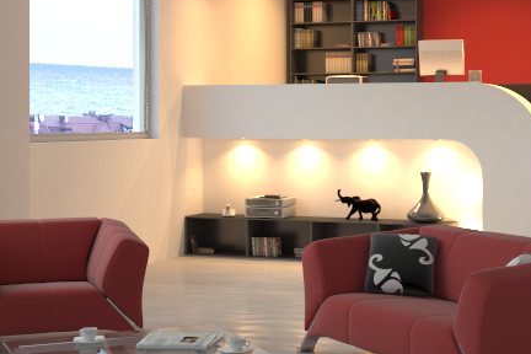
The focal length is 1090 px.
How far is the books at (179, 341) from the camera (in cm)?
530.8
